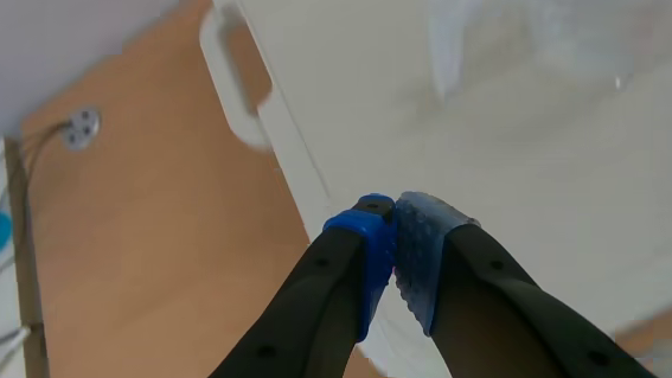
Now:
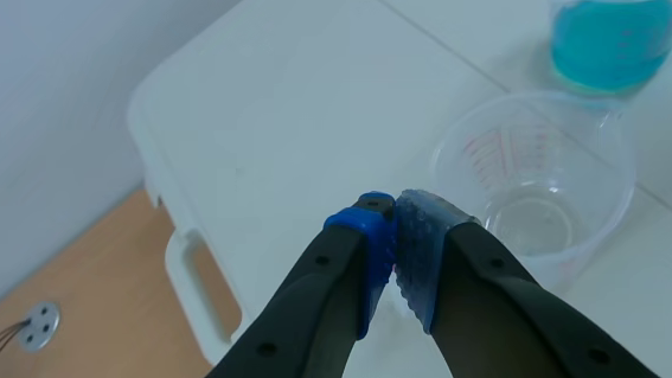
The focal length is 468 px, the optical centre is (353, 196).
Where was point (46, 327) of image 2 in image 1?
[87, 130]
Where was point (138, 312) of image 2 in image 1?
[172, 124]
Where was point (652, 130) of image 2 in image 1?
out of view
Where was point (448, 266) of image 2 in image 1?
on the gripper
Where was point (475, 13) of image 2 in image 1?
out of view
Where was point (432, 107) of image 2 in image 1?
out of view
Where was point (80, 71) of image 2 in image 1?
out of view
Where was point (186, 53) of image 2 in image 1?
out of view
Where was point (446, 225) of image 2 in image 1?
on the gripper
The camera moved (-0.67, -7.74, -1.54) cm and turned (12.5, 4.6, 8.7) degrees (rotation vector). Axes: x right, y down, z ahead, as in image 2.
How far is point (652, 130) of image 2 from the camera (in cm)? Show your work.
In image 1: out of view, so can't triangulate
Depth by eye ≈ 29.6 cm
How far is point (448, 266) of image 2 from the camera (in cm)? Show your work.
In image 1: it moves with the camera, so can't triangulate
Depth by eye ≈ 10.4 cm
